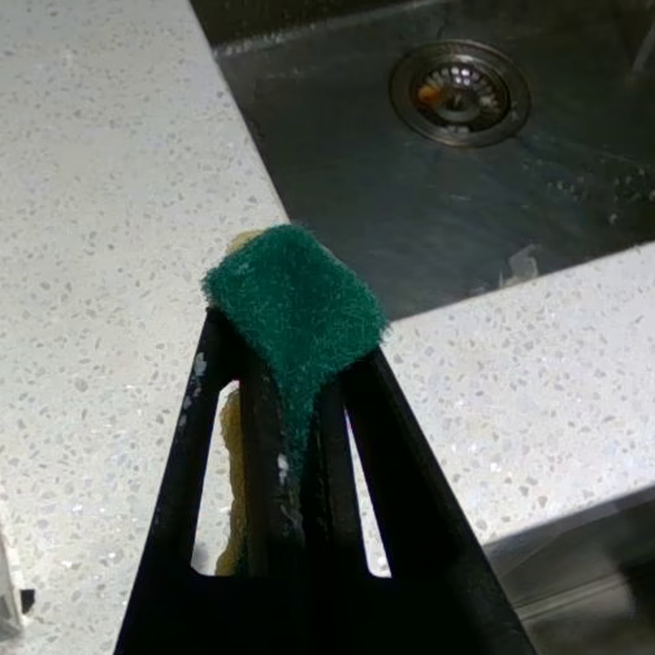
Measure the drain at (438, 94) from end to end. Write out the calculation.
True size ~ 12.0 cm
Edges: (390, 94), (528, 94)
Apparent size = 528 - 390 = 138 px
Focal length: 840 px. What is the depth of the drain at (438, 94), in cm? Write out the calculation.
Distance from the camera = focal length * true size / apparent size = 840 * 12.0 / 138 = 73.0 cm
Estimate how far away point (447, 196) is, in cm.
68.1
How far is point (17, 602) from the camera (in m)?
0.301
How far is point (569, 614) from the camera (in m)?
1.129
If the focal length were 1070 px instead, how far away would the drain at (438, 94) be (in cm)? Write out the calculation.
Distance from the camera = focal length * true size / apparent size = 1070 * 12.0 / 138 = 93.0 cm
